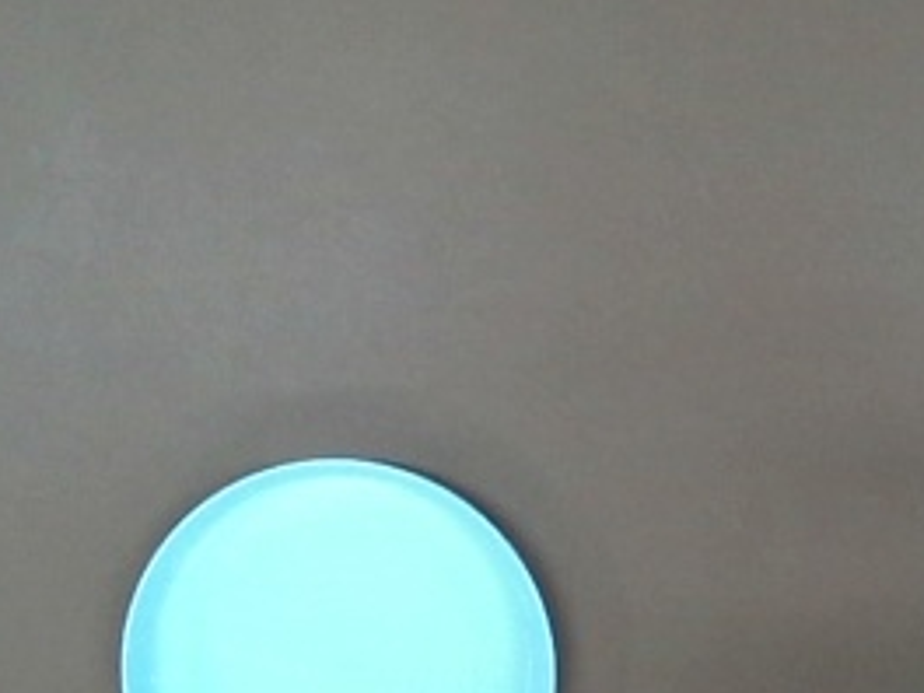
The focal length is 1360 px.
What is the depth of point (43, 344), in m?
0.58
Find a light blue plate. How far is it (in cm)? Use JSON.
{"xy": [337, 631], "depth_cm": 59.3}
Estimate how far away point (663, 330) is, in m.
0.59
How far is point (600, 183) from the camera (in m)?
0.58
